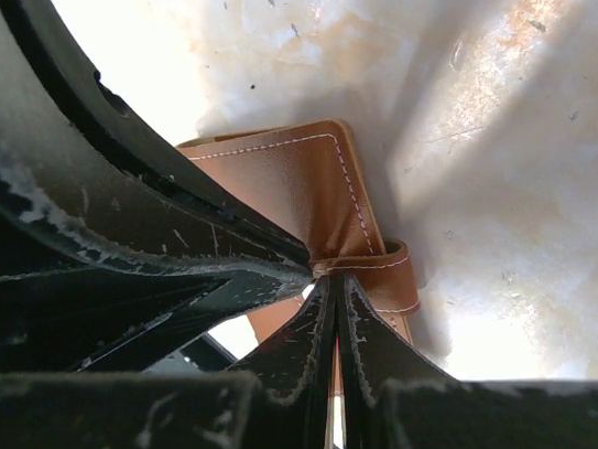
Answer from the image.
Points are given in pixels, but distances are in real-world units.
The vector from point <162, 147> to point <183, 111> has a length of 86 mm.
Comparing point <308, 263> and point <162, 147>, the more distant object is point <308, 263>.
The depth of point <577, 217> is 111 mm.
